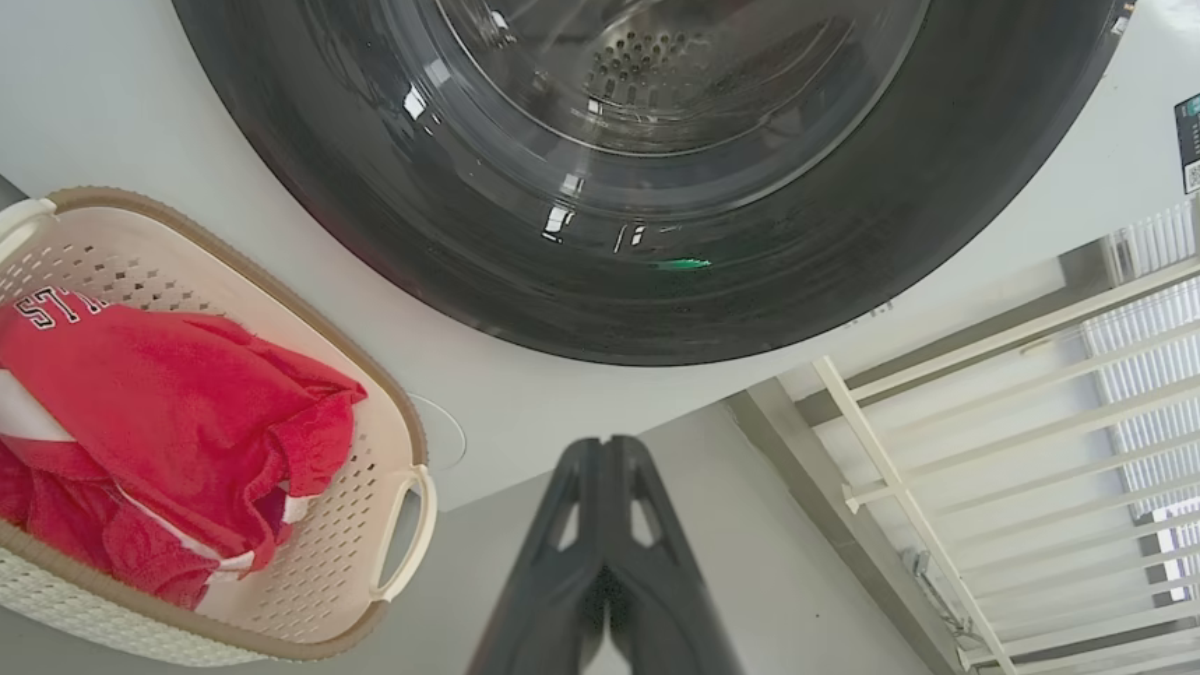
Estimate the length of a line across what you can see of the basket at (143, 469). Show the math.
True size ≈ 23.8 cm
Opposite edges: (55, 626), (257, 268)
Apparent size = √((257 − 55)² + (626 − 268)²) = 411 px
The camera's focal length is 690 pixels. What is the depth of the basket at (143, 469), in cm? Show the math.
Distance = focal length × true size ÷ apparent size = 690 × 23.8 ÷ 411 = 40.0 cm
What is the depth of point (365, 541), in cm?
48.0
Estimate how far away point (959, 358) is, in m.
1.67
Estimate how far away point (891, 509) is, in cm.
202.3
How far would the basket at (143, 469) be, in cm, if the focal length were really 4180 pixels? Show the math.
Distance = focal length × true size ÷ apparent size = 4180 × 23.8 ÷ 411 = 242.1 cm
